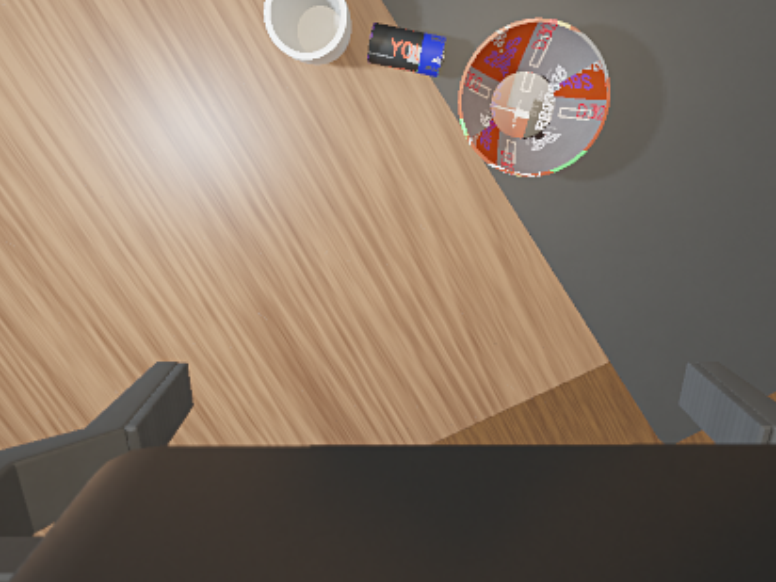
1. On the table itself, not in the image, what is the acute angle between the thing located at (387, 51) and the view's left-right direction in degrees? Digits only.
11
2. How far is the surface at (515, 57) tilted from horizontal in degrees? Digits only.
55
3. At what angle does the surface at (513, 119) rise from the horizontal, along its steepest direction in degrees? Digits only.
0
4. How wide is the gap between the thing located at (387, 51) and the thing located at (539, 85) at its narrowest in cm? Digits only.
2.3
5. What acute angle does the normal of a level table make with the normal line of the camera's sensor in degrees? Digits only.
16
